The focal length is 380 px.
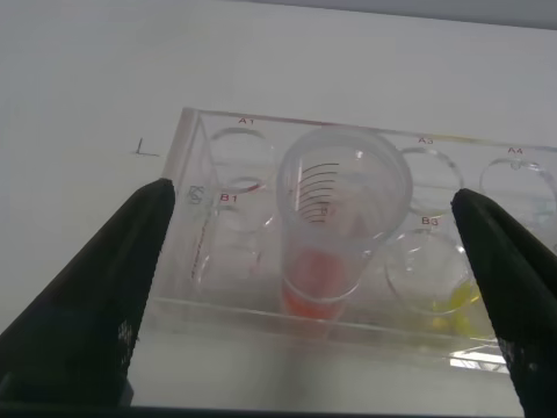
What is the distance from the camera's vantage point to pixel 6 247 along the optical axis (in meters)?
0.210

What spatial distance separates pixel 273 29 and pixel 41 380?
0.288m

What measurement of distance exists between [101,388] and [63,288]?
22mm

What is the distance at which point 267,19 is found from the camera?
29.8cm

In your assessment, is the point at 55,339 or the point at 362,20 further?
the point at 362,20

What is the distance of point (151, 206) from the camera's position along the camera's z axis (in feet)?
0.337

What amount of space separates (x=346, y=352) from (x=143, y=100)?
207mm

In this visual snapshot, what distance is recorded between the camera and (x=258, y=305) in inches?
7.52

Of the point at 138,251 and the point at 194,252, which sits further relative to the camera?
the point at 194,252

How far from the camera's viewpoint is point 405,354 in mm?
180

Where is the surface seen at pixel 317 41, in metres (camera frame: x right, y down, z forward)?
(0.030, -0.127, 0.287)

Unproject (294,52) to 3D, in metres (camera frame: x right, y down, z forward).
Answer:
(0.012, -0.116, 0.281)

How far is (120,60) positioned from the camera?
279mm

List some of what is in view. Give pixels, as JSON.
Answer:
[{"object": "clear rack", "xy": [203, 221]}]

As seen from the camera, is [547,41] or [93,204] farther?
[547,41]

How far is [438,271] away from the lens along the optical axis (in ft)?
0.618

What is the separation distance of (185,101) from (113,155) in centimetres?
6.0

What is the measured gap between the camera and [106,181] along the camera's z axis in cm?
22.9
